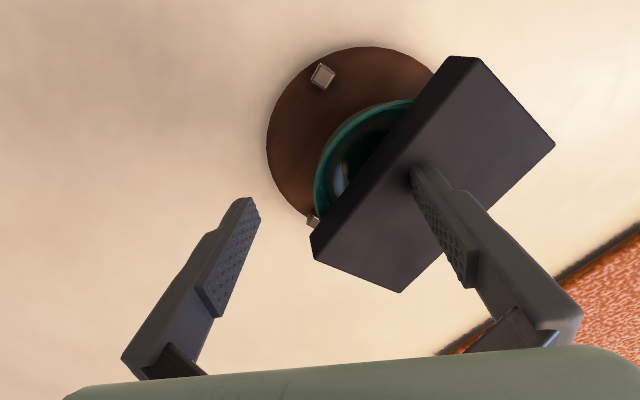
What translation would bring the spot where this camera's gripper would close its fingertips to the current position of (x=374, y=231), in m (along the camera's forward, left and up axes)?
(0.007, -0.024, -0.019)

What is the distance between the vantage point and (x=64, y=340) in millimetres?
350

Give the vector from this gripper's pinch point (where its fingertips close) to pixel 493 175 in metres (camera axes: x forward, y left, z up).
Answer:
(0.001, -0.083, 0.010)

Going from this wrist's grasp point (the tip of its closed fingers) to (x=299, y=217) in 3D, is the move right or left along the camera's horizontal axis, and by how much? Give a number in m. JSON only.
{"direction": "left", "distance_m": 0.025}

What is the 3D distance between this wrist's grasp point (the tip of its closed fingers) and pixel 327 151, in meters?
0.023

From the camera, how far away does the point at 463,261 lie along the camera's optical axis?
0.077 meters

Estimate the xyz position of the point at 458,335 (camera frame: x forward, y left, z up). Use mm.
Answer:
(323, -170, -166)

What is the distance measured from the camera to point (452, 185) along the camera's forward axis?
134mm

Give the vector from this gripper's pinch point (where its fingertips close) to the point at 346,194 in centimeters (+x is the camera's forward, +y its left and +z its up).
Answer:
(1.0, -0.9, 0.1)

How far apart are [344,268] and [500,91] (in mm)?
114

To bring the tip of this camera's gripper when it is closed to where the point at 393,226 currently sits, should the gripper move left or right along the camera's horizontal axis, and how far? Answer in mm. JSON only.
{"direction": "right", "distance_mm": 34}

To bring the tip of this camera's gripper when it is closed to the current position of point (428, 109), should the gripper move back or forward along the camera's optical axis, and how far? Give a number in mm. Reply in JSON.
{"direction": "back", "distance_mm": 18}

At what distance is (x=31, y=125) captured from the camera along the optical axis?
0.208m

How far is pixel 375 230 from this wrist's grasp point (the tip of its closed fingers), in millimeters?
31

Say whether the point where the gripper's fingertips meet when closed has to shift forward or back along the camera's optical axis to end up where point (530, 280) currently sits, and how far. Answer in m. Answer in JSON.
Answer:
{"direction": "back", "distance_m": 0.075}

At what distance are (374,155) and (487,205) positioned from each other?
0.069 meters

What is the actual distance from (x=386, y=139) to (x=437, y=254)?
77 millimetres

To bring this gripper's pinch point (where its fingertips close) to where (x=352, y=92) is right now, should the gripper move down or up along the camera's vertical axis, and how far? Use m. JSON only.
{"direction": "up", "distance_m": 0.070}

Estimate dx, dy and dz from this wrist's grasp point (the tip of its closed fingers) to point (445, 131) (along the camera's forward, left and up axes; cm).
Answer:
(-1.7, -5.1, 2.8)

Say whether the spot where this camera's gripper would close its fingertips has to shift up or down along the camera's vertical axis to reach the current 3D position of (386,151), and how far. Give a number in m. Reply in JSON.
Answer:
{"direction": "up", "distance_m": 0.021}
